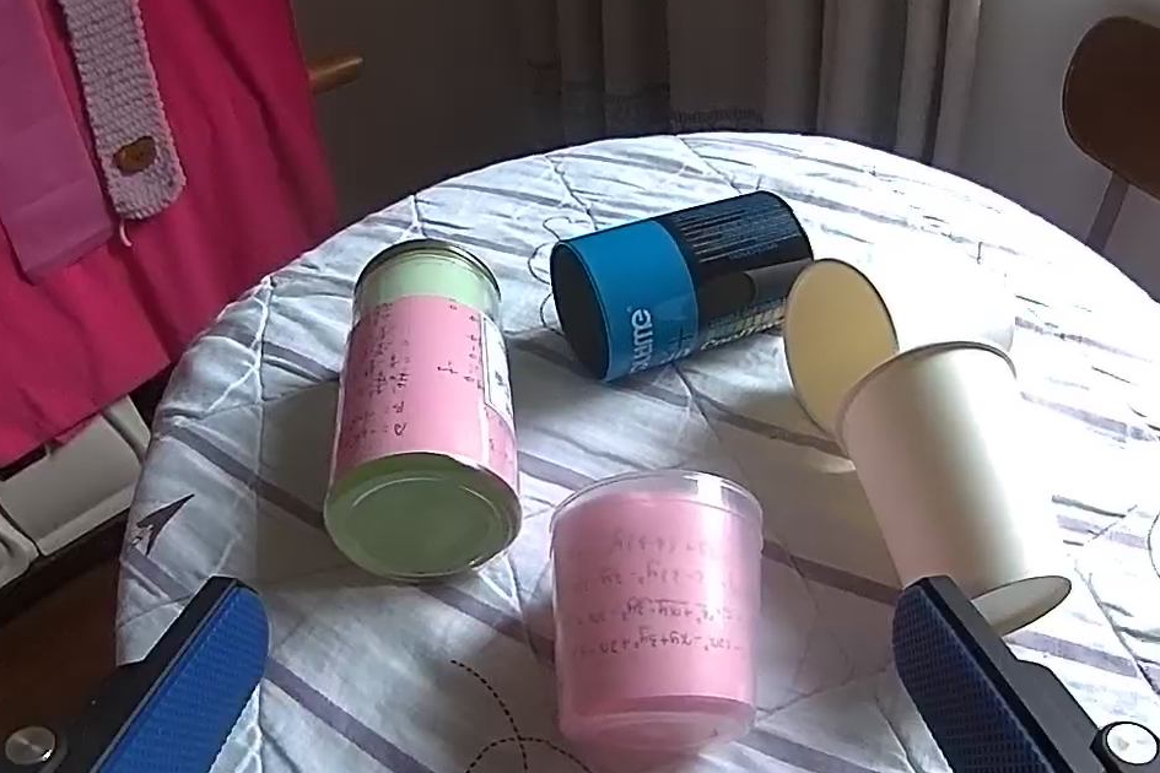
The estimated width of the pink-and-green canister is 2.5 inches.
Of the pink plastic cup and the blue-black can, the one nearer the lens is the pink plastic cup.
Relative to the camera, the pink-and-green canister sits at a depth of 9.5 inches.
